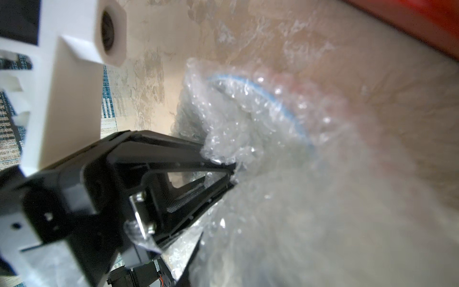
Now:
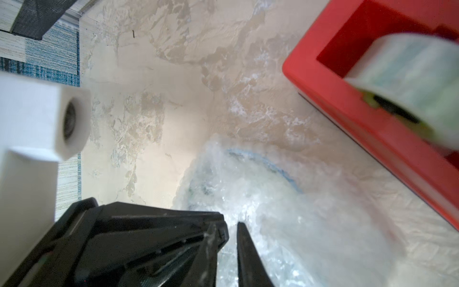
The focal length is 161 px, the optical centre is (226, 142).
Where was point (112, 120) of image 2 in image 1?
[130, 90]
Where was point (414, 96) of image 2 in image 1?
out of view
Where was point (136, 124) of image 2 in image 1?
[145, 88]
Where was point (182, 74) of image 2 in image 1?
[171, 15]
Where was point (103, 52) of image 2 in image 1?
hidden
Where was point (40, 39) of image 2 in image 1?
hidden
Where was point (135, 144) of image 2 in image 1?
[147, 109]
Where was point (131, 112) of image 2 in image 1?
[139, 77]
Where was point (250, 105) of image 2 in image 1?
[238, 25]
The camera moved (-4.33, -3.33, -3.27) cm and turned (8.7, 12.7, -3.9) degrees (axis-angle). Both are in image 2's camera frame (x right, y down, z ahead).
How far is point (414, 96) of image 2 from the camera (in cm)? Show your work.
In image 1: out of view, so can't triangulate
Depth ~ 6.1 cm
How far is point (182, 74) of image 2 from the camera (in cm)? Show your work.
In image 1: (171, 15)
Lens distortion: small, but non-square pixels can throw off triangulation
Depth ~ 24.4 cm
